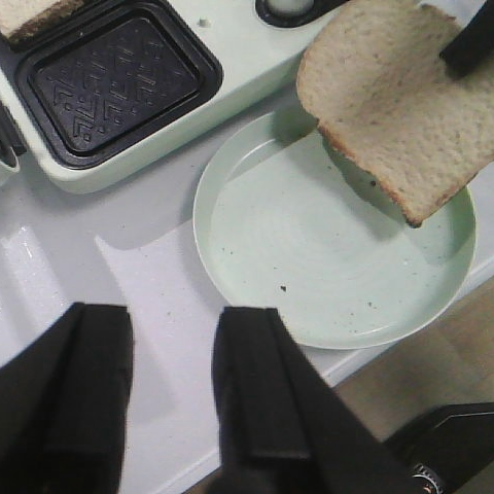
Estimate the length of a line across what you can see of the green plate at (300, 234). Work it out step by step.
Actual size ≈ 18.2 cm
Edge pixels: (202, 176), (452, 299)
Apparent size = √((452 - 202)² + (299 - 176)²) = 279 px
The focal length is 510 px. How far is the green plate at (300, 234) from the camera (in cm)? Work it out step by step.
Distance = focal length · actual size / apparent size = 510 · 18.2 / 279 = 33.3 cm
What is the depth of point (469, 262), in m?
0.324
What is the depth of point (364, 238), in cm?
35.3
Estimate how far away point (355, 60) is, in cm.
33.1
